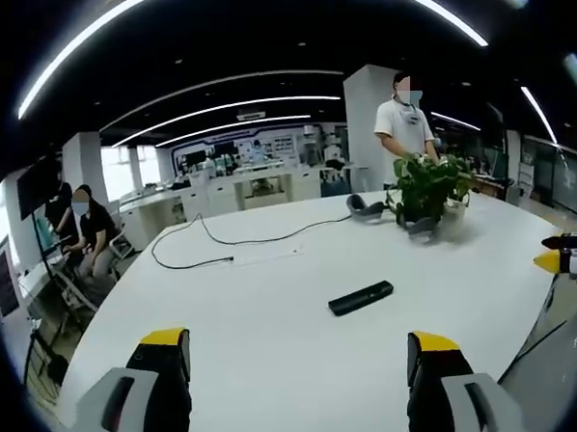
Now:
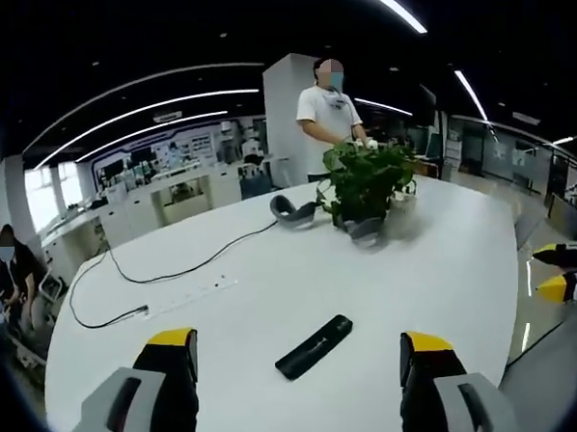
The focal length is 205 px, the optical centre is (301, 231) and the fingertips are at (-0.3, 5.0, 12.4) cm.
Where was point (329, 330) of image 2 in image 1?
[375, 289]
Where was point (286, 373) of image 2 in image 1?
[334, 310]
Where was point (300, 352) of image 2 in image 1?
[349, 299]
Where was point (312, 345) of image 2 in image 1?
[359, 296]
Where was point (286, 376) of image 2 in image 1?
[334, 312]
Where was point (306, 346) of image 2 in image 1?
[354, 296]
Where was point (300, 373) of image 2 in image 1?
[346, 312]
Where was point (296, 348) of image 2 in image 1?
[347, 295]
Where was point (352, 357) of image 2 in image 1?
[388, 311]
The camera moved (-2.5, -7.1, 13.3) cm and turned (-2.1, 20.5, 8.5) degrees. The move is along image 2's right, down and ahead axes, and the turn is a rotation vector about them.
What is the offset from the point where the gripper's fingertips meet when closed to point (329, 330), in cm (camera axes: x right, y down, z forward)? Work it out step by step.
Match in image 1: (375, 289)
Lens distortion: too large to triangulate
Depth by eye: about 31.2 cm
Right of the camera: about 4.7 cm
Down from the camera: about 16.5 cm
From the fingertips = (right, down, depth) - fingertips = (4.7, 16.5, 31.2) - (-0.3, 5.0, 12.4) = (5.0, 11.5, 18.8) cm
Between the fingers? no
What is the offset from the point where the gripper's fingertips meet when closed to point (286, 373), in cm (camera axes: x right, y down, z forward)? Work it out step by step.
Match in image 1: (334, 310)
Lens distortion: too large to triangulate
Depth by eye: about 24.8 cm
Right of the camera: about -2.2 cm
Down from the camera: about 21.0 cm
From the fingertips = (right, down, depth) - fingertips = (-2.2, 21.0, 24.8) - (-0.3, 5.0, 12.4) = (-1.9, 16.0, 12.4) cm
Between the fingers? no
